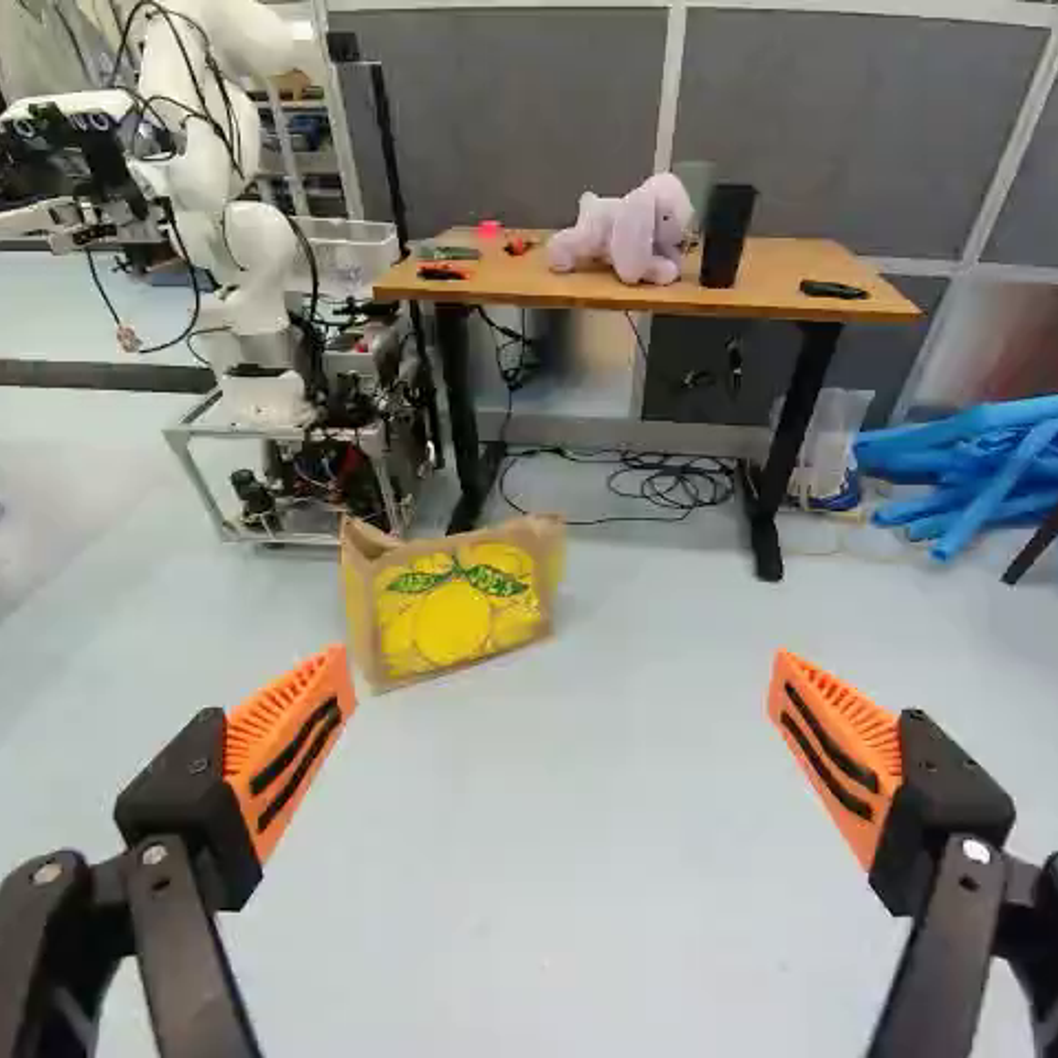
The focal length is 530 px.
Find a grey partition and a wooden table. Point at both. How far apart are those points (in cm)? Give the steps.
Grey partition: at (849, 133), depth ≈ 127.6 cm
Wooden table: at (783, 303), depth ≈ 101.0 cm
Offset in the image plane ≈ 62.4 cm
Depth offset = 127.6 − 101.0 = 26.6 cm
Total distance = √(offset in the image plane² + depth offset²) = √(62.4² + 26.6²) = 67.8 cm
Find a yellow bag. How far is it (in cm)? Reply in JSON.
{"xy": [463, 618], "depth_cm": 117.4}
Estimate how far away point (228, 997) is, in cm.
8.2
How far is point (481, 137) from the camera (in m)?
1.383
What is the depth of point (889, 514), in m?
1.597
